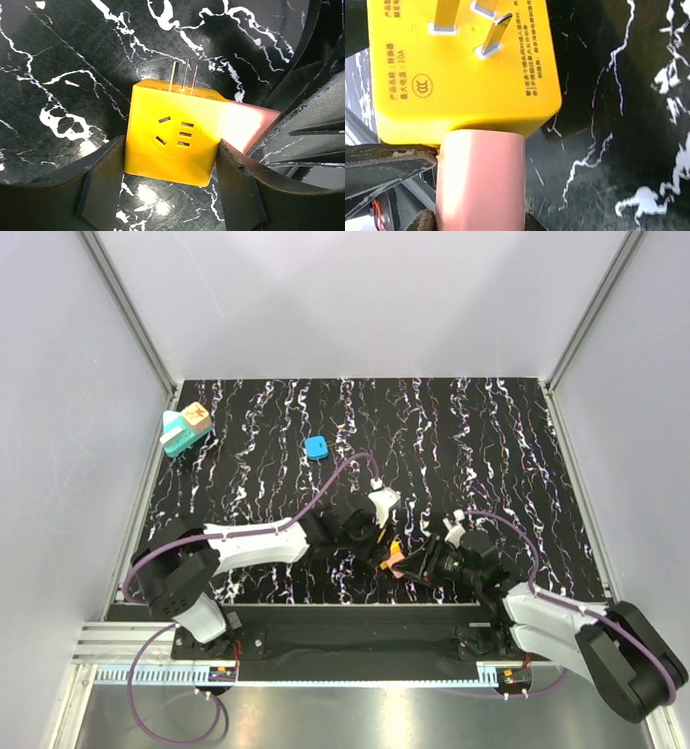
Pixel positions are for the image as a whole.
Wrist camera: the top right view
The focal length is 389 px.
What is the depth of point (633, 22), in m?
0.119
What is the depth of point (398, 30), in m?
0.118
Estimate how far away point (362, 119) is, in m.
0.532
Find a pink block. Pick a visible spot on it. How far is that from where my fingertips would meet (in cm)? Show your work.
Where the fingertips would meet: pixel (477, 221), depth ≈ 14.9 cm
Pink block: pixel (478, 186), depth ≈ 11.9 cm
Ahead = object depth - fingertip depth = 11.9 - 14.9 = -3.0 cm
Right of the fingertips ≈ 0.1 cm
Down from the fingertips ≈ -1.4 cm
Total distance = sqrt(ahead^2 + right^2 + down^2) = sqrt((-3.0)^2 + 0.1^2 + (-1.4)^2) = 3.3 cm
